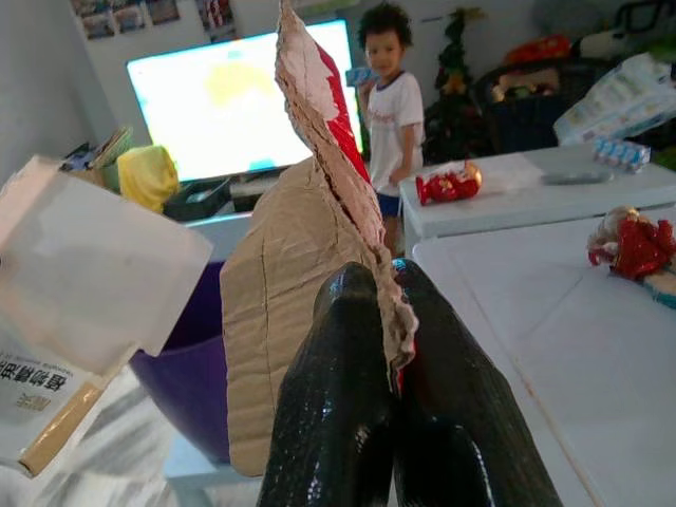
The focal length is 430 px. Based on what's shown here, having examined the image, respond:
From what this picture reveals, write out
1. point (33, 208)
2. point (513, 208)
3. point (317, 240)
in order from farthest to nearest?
point (513, 208)
point (33, 208)
point (317, 240)

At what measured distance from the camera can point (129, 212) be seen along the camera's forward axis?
0.266 m

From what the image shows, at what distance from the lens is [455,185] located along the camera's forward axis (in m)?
1.144

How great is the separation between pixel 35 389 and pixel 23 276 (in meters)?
0.064

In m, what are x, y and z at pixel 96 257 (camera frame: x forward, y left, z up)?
(0.254, 0.143, -0.004)

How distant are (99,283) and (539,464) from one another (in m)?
0.255

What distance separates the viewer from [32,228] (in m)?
0.249

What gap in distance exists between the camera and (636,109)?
138.6cm

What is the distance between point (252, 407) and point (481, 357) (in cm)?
9.5

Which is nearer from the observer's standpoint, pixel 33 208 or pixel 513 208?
pixel 33 208

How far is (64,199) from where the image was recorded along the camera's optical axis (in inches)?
10.17

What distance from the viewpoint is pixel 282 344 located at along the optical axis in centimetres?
13.6

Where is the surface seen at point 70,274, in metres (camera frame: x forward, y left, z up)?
(0.248, 0.155, -0.014)

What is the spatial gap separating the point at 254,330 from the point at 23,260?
0.594 ft

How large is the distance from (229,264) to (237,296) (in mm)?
12

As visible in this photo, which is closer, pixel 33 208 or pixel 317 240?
pixel 317 240

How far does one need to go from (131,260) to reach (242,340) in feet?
0.476

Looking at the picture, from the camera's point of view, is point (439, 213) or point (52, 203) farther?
point (439, 213)

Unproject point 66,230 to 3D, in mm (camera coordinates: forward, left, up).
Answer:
(254, 161, 11)

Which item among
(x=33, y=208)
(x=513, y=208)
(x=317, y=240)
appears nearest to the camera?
(x=317, y=240)

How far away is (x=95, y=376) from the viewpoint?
0.769 feet

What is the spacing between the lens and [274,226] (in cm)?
15.1

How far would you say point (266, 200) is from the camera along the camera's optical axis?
200 mm
